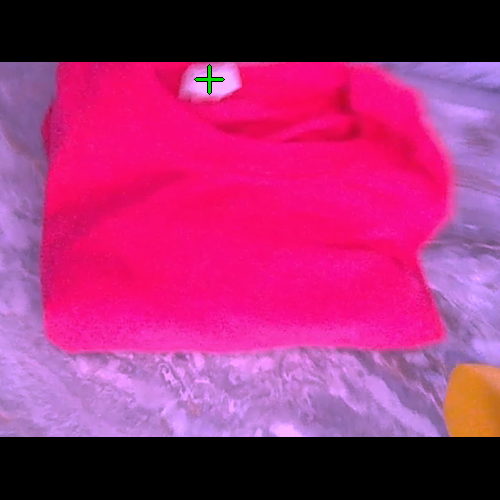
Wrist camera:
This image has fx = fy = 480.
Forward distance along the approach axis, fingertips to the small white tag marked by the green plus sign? ~20.5 centimetres
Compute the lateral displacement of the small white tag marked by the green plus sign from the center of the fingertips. 0.4 centimetres to the right
